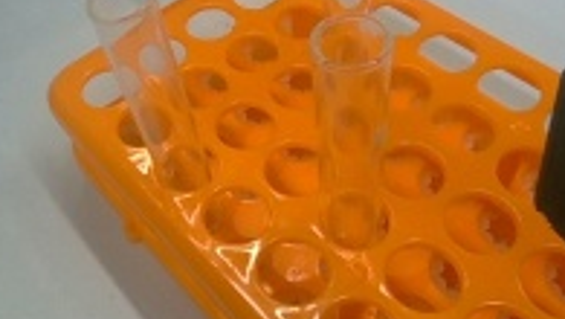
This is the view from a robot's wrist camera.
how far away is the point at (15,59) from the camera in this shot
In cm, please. 28.3 centimetres
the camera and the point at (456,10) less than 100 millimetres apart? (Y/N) N
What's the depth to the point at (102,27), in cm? 12.8 centimetres
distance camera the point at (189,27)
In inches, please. 9.5 inches
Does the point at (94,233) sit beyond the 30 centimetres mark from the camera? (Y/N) N
